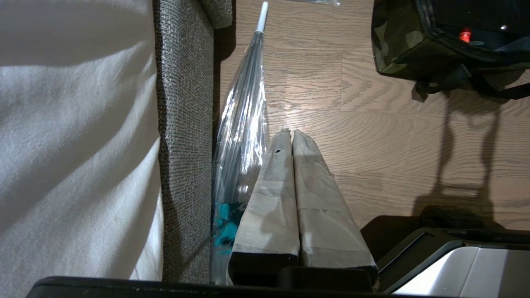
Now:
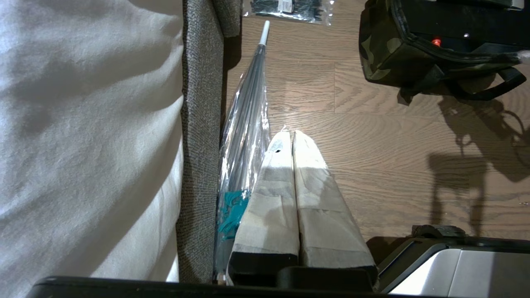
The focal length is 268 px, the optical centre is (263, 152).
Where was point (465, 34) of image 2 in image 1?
[502, 26]
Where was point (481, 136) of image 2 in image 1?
[502, 137]
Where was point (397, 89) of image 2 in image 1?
[412, 83]
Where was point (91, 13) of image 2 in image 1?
out of view
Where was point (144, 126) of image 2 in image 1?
[102, 216]
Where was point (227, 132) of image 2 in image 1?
[221, 139]
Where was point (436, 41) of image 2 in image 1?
[465, 34]
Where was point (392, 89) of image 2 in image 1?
[407, 83]
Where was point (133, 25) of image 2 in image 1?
[65, 101]
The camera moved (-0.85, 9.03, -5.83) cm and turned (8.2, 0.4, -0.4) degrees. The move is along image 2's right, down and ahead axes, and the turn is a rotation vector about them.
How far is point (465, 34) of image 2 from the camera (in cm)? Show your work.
Match in image 1: (502, 26)
Lens distortion: too large to triangulate
Estimated depth ≈ 51.0 cm
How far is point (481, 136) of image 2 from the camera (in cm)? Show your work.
Match in image 1: (502, 137)
Lens distortion: too large to triangulate
Estimated depth ≈ 63.0 cm
